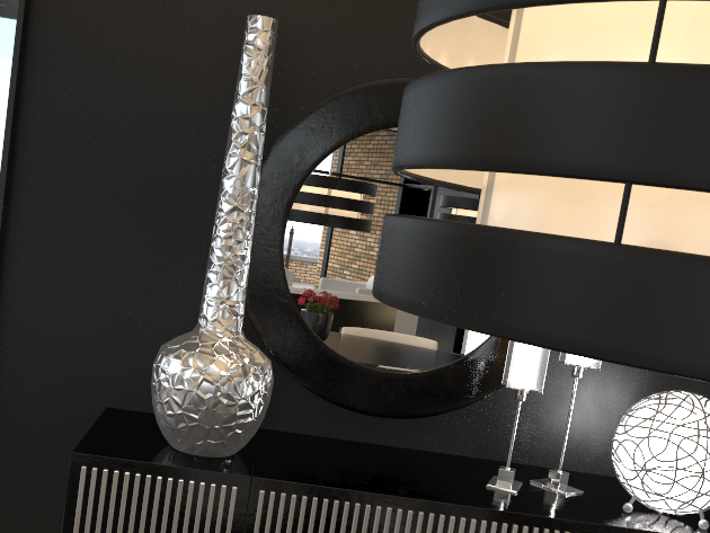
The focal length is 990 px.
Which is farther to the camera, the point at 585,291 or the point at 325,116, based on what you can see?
the point at 325,116

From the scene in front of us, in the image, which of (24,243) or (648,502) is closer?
(648,502)

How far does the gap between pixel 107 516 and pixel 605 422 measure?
5.42ft

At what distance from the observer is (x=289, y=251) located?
314 cm

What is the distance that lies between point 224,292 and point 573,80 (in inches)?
86.7

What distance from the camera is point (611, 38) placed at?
647 millimetres

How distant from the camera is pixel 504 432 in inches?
128

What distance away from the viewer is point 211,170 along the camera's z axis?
3118mm

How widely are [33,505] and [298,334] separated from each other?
1028 millimetres

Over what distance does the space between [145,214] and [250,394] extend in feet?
2.51

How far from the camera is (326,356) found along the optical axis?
3160 mm

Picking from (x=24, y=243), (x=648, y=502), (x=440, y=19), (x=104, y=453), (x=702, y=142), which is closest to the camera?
(x=702, y=142)

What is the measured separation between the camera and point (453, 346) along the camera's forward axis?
3206 mm

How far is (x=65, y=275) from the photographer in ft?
10.1

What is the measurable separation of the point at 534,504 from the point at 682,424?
17.9 inches

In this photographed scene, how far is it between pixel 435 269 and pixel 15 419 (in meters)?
2.75

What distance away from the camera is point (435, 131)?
2.20ft

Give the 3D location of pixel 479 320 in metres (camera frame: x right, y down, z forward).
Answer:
(0.08, 0.03, 0.61)

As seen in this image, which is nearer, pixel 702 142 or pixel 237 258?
pixel 702 142

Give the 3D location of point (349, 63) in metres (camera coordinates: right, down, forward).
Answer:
(-0.02, -0.63, 3.14)

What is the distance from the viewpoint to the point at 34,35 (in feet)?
9.98

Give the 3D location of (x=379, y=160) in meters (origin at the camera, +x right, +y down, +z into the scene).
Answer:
(0.07, -0.33, 3.15)

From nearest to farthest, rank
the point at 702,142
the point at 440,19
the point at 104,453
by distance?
1. the point at 702,142
2. the point at 440,19
3. the point at 104,453
